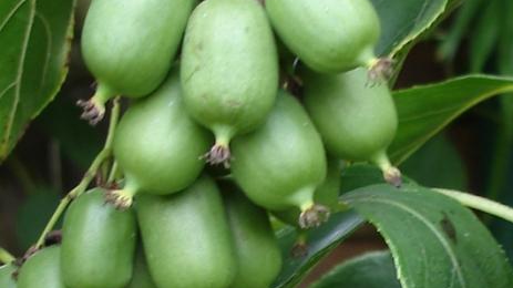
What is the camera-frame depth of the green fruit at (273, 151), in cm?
67.2
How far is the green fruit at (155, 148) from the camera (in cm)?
67.4
